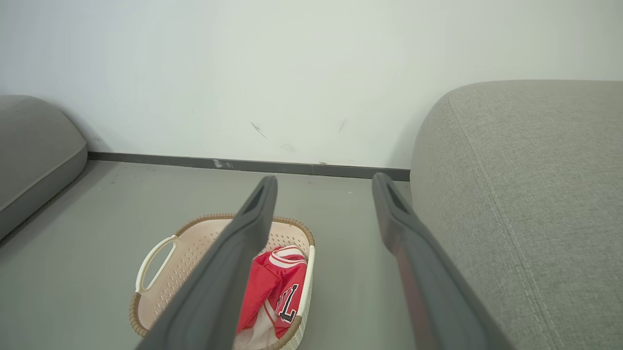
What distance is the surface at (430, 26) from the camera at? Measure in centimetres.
43.6
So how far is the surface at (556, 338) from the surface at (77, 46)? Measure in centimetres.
108.9
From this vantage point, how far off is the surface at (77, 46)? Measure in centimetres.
65.5
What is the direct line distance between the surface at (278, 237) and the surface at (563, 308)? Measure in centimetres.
42.9
